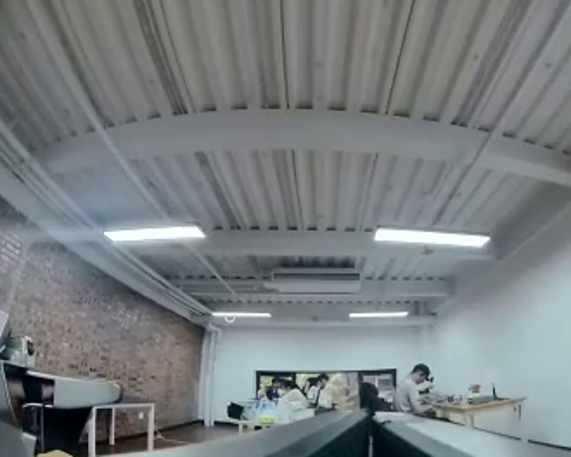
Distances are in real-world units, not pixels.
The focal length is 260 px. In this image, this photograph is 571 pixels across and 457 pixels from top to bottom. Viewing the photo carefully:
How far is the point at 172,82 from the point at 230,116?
20.60 inches

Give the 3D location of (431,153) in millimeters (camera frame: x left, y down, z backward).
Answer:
(-1030, -604, -1754)

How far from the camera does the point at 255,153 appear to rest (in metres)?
2.457

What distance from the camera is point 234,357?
5.246m

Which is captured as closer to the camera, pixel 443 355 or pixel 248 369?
pixel 443 355

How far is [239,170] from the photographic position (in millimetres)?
2670

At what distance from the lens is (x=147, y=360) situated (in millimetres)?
4309

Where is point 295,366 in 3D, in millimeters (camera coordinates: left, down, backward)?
(-78, 2741, -4901)

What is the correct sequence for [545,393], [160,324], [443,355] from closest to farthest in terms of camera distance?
[545,393] < [443,355] < [160,324]

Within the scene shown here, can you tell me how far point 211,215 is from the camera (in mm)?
3354

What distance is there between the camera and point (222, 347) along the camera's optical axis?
5400 millimetres

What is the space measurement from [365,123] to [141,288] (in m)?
4.349

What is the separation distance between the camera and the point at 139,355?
162.73 inches

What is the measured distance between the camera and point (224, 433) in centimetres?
425.6

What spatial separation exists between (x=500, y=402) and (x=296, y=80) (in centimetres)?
329.4

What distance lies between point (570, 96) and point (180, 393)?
24.163 ft

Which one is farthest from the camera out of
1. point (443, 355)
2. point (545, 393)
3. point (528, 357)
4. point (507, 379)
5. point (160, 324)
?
point (160, 324)

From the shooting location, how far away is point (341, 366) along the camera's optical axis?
15.429 ft

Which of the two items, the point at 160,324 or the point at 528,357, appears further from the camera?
the point at 160,324

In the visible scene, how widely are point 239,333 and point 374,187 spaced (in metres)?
4.318

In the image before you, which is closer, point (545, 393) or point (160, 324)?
point (545, 393)

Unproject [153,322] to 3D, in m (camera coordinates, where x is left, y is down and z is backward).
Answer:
(2.505, 1.595, -4.674)

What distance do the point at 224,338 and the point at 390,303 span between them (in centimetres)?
364.1
